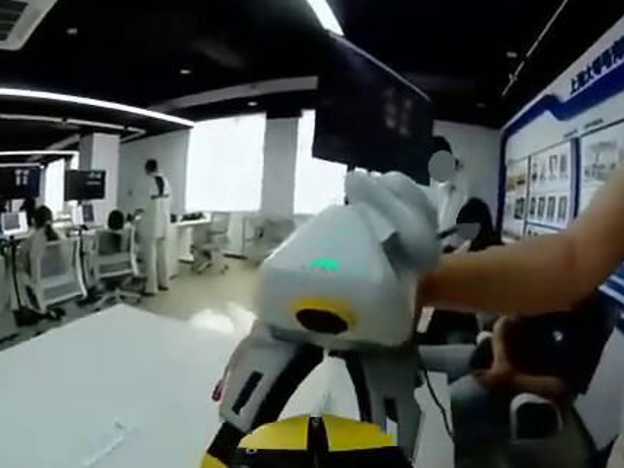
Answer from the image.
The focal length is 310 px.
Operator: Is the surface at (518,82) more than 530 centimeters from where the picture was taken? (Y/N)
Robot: N
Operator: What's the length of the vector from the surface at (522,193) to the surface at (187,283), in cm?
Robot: around 439 centimeters
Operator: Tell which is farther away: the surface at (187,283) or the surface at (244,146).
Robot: the surface at (244,146)
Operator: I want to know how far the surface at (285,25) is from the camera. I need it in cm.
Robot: around 266 centimeters
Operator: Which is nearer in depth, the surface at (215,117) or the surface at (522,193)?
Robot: the surface at (522,193)
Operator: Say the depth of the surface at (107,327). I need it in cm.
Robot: around 83 centimeters
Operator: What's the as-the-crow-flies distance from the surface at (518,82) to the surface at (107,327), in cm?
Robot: around 415 centimeters
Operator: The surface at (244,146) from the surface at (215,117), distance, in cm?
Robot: around 91 centimeters
